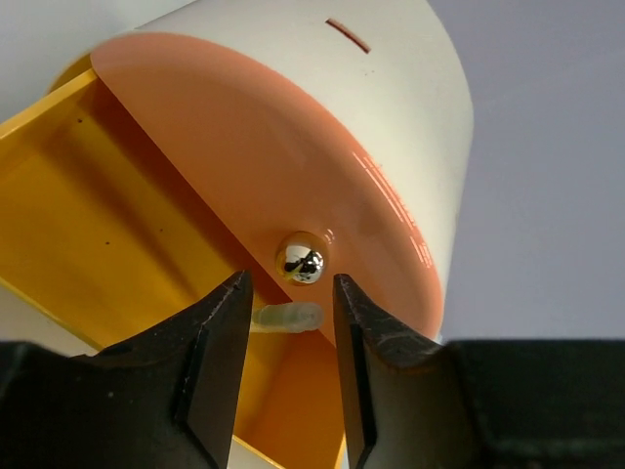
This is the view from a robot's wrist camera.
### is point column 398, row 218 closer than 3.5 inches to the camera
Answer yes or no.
No.

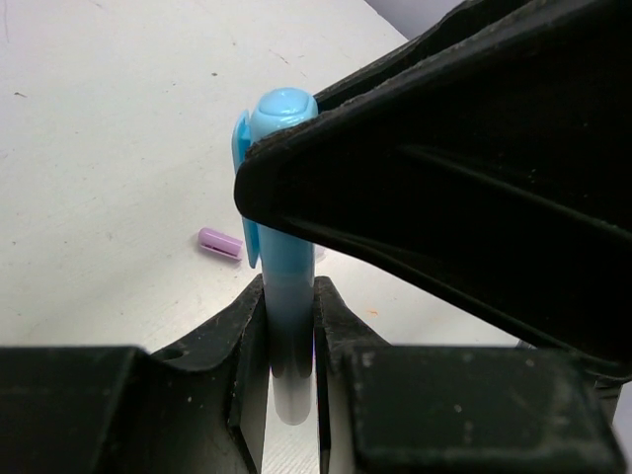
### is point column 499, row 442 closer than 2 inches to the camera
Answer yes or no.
Yes.

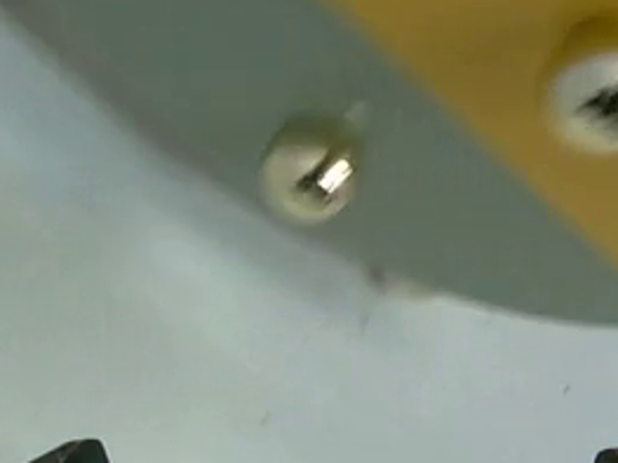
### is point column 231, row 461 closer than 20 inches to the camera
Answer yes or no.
Yes.

